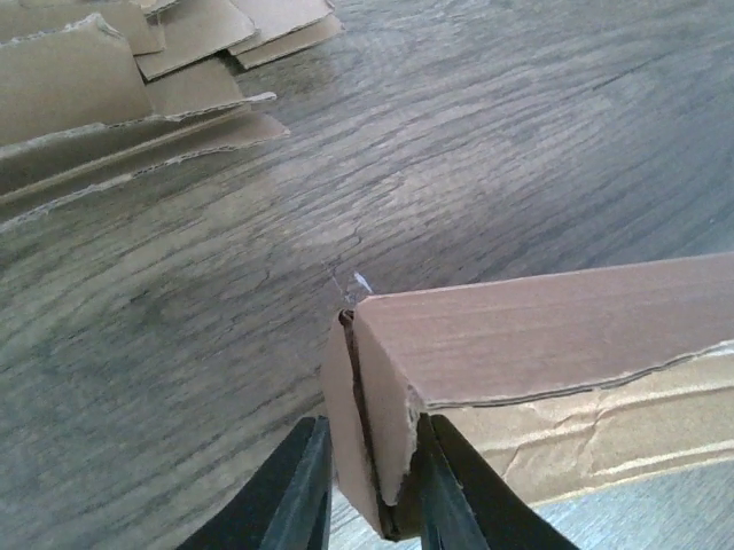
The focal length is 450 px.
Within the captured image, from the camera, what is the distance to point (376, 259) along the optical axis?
0.686 ft

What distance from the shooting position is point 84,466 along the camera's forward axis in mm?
164

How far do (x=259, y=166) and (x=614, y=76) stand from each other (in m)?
0.22

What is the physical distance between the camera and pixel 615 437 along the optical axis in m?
0.10

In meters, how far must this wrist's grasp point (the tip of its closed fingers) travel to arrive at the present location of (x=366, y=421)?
0.005

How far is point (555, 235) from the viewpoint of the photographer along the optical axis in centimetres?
22.9

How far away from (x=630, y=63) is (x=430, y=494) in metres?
0.30

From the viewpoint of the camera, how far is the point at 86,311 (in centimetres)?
18.1

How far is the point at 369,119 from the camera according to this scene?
233mm

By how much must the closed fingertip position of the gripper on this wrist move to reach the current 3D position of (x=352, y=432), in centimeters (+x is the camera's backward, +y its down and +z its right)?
(-1.1, 0.2, -0.5)

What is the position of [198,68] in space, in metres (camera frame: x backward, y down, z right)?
(-0.215, -0.102, -0.083)

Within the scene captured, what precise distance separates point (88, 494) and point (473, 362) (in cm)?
15.6

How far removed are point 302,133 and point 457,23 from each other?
12.4cm

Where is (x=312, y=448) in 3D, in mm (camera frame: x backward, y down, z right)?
(-79, 30, -10)

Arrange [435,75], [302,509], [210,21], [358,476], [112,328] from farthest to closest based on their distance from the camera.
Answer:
[435,75] > [210,21] > [112,328] > [358,476] > [302,509]

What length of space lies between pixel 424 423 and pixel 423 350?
0.046 ft

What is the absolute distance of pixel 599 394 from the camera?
0.10m

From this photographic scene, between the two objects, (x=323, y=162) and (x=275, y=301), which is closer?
(x=275, y=301)

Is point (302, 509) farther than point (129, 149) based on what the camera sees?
No

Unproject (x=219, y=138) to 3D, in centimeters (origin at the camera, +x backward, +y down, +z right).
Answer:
(-16.8, -5.3, -5.7)

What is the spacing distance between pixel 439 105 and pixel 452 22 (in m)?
0.06

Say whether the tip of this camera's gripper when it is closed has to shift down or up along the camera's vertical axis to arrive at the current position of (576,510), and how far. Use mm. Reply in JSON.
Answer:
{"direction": "down", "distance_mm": 63}

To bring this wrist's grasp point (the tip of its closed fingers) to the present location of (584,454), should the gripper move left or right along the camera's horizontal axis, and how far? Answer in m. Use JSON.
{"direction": "right", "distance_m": 0.048}

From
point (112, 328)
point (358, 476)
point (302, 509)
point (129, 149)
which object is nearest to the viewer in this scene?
point (302, 509)

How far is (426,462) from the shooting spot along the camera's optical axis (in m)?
0.08

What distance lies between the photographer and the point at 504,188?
0.23 meters
